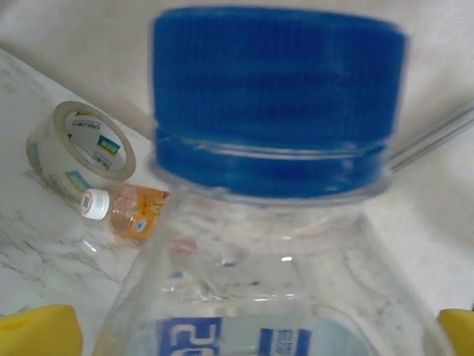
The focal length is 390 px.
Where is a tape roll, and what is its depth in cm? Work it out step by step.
Position in the image: (72, 162)
Opposite edges: (48, 120), (114, 187)
Apparent span = sqrt((114 - 48)^2 + (187 - 120)^2) = 94 px
Physical span: about 8.9 cm
Distance = focal length * physical span / apparent span = 390 * 8.9 / 94 = 36.9 cm
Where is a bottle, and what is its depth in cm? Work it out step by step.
Position in the image: (131, 209)
Opposite edges: (117, 234), (127, 184)
Apparent span = sqrt((127 - 117)^2 + (234 - 184)^2) = 51 px
Physical span: about 5.4 cm
Distance = focal length * physical span / apparent span = 390 * 5.4 / 51 = 41.3 cm
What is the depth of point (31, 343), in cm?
7.7
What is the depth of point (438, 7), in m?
0.541
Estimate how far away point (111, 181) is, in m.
0.403
